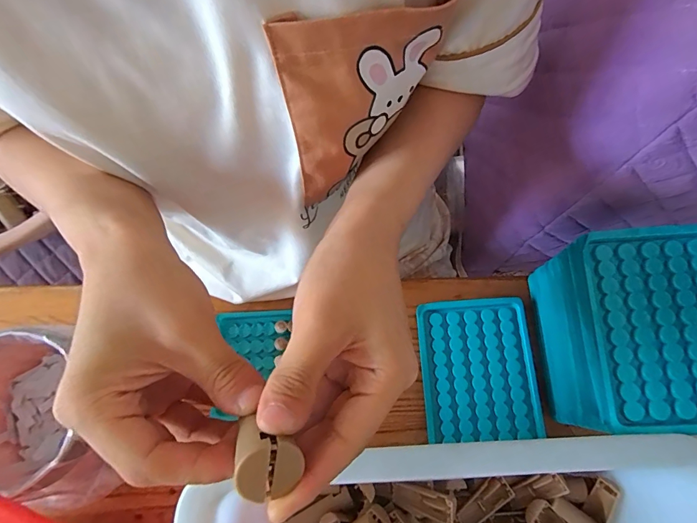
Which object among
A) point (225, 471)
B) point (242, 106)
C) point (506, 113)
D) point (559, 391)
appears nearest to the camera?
point (225, 471)

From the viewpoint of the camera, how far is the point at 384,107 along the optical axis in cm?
21.7

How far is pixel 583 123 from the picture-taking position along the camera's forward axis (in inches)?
10.26

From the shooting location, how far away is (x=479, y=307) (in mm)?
355

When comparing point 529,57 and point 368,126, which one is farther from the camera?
point 529,57

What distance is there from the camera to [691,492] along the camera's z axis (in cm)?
22.1

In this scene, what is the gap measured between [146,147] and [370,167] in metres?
0.123

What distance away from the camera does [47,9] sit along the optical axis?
175 millimetres

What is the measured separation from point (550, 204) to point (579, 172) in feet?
0.165

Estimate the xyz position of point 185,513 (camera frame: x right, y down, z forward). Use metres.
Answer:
(-0.091, 0.143, 0.236)

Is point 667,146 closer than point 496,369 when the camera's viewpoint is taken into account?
Yes

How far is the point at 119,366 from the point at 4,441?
0.954 ft

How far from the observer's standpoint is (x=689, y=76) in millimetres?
187

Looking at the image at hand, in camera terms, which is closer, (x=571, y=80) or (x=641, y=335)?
(x=641, y=335)

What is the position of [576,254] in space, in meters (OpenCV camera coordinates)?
(0.163, -0.005, 0.270)

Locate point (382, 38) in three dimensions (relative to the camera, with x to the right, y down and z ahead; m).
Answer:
(0.017, -0.104, 0.186)

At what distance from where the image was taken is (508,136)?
1.213 ft

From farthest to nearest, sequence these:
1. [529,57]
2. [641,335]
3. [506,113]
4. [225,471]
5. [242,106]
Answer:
[506,113], [529,57], [641,335], [242,106], [225,471]

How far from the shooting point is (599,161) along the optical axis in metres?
0.257

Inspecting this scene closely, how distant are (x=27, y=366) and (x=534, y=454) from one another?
0.411 meters

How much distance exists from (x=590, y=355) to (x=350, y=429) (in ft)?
0.628

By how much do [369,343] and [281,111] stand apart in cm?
12.6

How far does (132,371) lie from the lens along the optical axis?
0.549 ft
